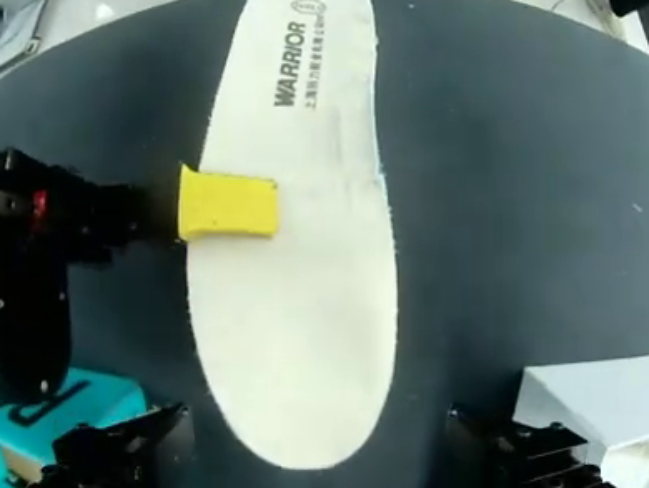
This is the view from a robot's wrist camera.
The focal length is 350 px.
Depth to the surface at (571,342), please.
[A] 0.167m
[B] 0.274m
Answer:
B
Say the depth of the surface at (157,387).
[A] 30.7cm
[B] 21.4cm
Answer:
A
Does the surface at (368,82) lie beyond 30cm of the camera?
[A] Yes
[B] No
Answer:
B
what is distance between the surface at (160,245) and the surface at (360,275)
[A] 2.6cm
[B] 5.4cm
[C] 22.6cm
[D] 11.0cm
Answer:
C
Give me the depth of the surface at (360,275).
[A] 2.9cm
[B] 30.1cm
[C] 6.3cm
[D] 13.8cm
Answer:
D
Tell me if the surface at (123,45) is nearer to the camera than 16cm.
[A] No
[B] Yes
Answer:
A
